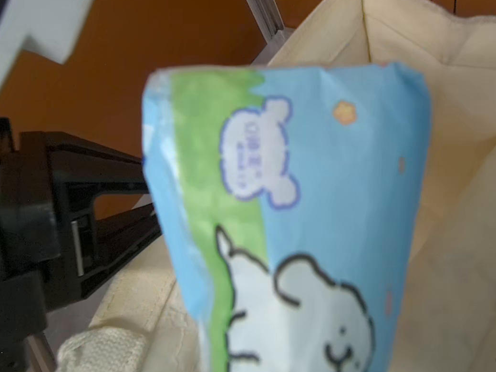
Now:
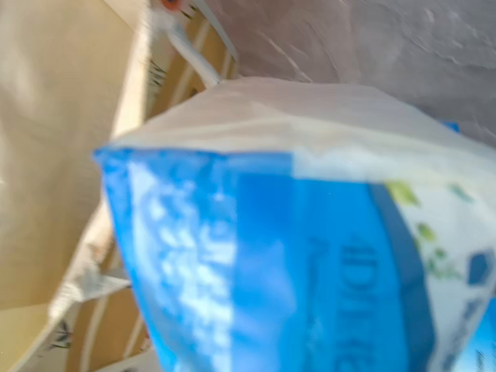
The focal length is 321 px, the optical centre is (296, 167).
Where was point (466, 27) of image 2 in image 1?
out of view
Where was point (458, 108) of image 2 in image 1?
out of view
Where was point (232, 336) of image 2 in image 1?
moved
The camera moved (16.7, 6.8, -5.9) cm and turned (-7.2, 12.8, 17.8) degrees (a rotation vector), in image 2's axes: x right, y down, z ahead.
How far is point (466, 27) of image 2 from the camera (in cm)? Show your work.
In image 1: out of view, so can't triangulate
Depth ≈ 43.7 cm
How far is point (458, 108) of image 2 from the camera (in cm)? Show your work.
In image 1: out of view, so can't triangulate
Depth ≈ 40.4 cm
